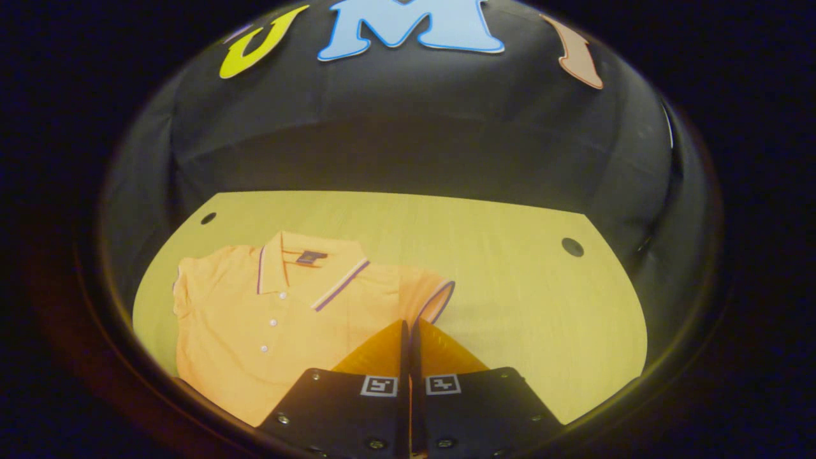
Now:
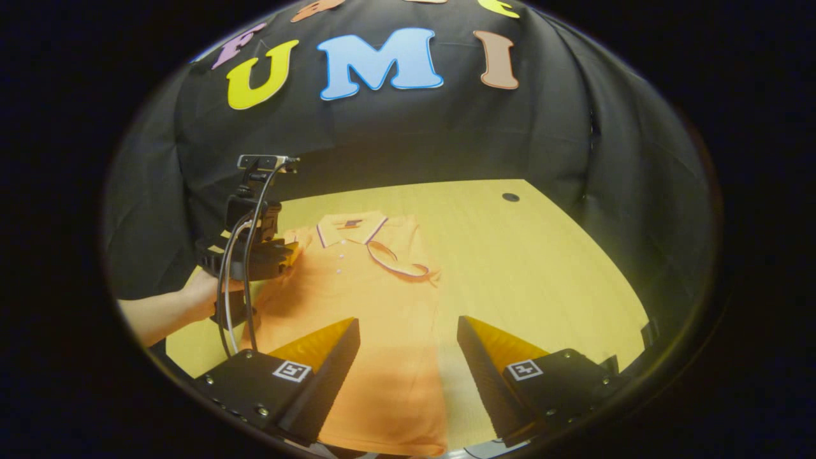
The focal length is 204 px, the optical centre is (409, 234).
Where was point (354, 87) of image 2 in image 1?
[363, 43]
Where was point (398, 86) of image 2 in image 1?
[428, 44]
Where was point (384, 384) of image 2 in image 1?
out of view
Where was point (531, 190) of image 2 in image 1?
[595, 235]
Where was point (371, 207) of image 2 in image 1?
[351, 230]
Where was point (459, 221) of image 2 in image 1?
[492, 290]
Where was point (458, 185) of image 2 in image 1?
[501, 210]
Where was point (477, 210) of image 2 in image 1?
[525, 268]
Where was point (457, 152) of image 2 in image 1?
[510, 157]
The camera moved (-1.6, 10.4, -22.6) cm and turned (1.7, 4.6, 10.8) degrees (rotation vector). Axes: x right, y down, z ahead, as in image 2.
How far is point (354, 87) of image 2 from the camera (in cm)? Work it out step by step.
Match in image 1: (363, 43)
Lens distortion: too large to triangulate
Depth by eye ~ 42.9 cm
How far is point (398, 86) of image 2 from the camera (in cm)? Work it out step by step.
Match in image 1: (428, 44)
Lens distortion: too large to triangulate
Depth by eye ~ 43.7 cm
